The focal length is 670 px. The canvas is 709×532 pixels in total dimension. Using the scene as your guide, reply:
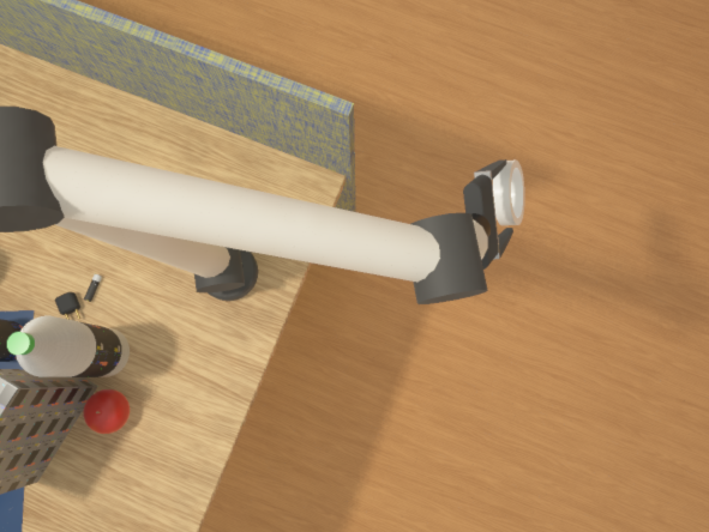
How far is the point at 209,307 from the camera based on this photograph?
1.208m

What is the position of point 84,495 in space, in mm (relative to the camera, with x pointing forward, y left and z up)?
(1155, 466, -396)

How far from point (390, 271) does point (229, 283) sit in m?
0.430

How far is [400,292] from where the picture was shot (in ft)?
6.118

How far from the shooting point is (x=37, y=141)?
569mm

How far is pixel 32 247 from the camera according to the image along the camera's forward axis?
122.8 cm

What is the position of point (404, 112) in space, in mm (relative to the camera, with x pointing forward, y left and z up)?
(1953, -146, 448)

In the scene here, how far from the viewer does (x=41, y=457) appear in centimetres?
111.3

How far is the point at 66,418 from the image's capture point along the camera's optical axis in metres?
1.127

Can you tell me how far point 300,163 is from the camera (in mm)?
1252

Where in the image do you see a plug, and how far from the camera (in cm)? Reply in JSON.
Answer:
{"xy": [67, 304], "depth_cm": 118.4}

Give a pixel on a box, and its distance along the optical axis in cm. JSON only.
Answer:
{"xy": [0, 437], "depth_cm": 93.5}

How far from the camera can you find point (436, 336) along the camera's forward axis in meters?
1.844

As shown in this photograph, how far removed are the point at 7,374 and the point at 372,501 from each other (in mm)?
1096
